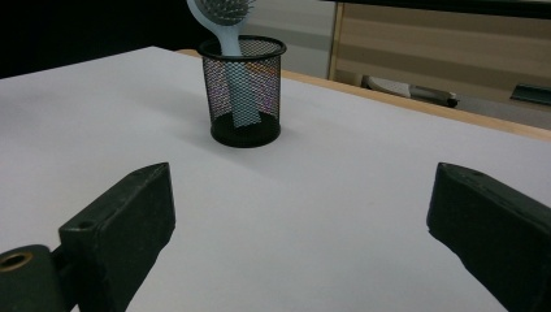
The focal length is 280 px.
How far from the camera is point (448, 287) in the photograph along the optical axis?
178 mm

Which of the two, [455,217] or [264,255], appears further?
[264,255]

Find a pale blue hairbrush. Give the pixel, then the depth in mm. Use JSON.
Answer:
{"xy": [224, 20], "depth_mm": 286}

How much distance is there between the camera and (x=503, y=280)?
6.5 centimetres

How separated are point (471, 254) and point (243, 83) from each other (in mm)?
232

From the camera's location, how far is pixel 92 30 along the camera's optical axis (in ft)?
3.343

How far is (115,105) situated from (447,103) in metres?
2.084

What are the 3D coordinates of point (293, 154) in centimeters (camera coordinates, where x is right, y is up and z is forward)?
(1.9, 0.2, 30.1)

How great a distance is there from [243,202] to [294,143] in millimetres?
108

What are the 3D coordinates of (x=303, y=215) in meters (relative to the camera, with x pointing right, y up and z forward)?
(0.023, -0.048, 0.228)

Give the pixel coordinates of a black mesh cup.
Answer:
(244, 91)

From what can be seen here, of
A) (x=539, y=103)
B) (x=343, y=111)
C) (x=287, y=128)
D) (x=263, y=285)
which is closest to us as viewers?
(x=263, y=285)

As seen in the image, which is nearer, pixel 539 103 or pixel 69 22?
pixel 69 22

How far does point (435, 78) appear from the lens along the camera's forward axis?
1.296m

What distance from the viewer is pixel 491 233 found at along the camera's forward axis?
0.222 feet

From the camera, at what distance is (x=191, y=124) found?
35.1 centimetres

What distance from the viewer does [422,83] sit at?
134.1cm

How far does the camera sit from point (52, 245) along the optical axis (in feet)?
0.646

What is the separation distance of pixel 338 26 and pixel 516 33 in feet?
2.346
